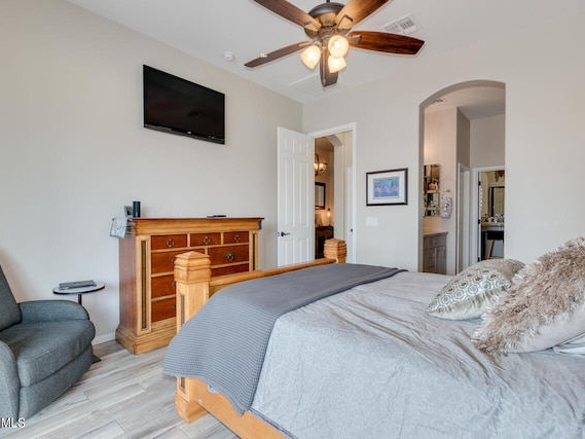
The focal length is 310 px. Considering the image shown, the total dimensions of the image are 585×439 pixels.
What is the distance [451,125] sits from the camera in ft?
16.4

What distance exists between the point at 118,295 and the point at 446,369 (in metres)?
2.85

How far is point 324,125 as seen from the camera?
14.7ft

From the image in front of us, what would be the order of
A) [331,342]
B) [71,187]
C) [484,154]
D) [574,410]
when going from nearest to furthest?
[574,410]
[331,342]
[71,187]
[484,154]

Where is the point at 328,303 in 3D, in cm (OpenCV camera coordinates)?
(16, 39, 146)

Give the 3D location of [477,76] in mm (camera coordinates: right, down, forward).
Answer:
(1870, -1450, 3234)

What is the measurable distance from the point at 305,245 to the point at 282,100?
2.10 m

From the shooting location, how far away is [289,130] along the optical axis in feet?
14.2

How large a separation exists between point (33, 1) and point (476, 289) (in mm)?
3518

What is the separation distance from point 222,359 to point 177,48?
10.5ft

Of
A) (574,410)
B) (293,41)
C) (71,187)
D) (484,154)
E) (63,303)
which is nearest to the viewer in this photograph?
(574,410)

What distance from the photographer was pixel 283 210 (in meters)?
4.13

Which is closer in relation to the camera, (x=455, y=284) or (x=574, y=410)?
(x=574, y=410)

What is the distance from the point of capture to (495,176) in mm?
7233

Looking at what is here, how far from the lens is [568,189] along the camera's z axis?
9.15 feet

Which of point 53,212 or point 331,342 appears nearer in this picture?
point 331,342

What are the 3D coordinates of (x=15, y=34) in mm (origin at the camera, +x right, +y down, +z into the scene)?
(-2080, -1389, 2252)

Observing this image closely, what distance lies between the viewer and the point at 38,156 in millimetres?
2348

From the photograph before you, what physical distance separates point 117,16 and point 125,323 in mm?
2721

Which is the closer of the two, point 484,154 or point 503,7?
point 503,7

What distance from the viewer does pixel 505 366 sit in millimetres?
912

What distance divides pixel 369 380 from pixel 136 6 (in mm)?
3171

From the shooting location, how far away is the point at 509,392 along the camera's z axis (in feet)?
2.64
